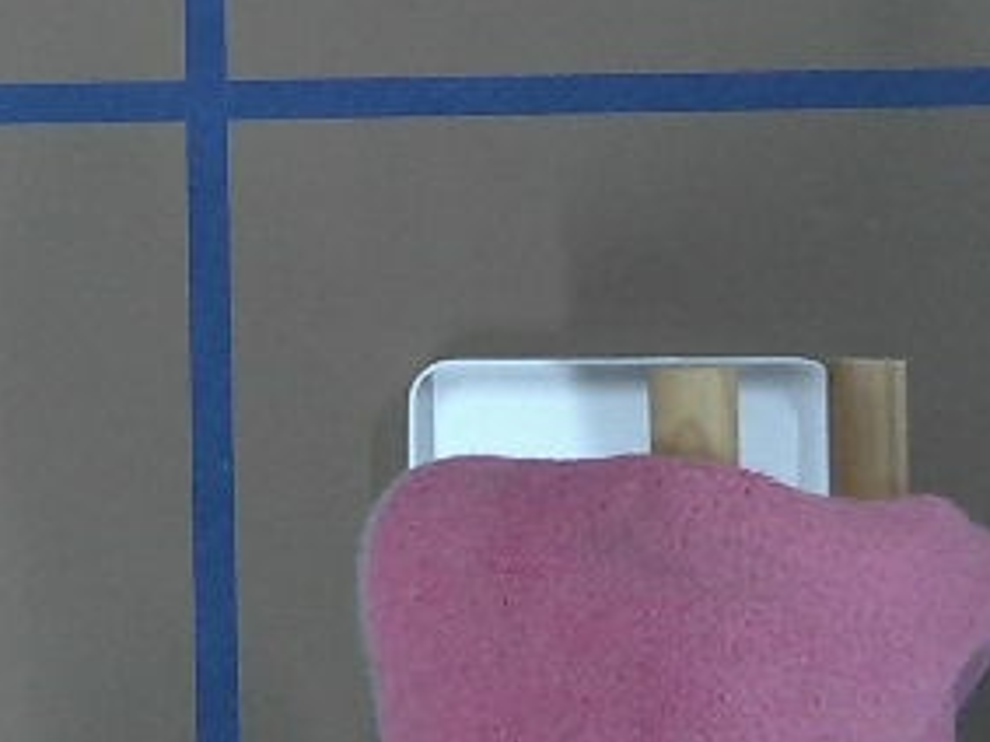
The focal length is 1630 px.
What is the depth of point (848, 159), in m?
0.417
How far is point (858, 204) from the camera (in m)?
0.416
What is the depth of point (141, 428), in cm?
39.5
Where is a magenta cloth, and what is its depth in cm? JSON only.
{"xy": [669, 684], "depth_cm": 26.3}
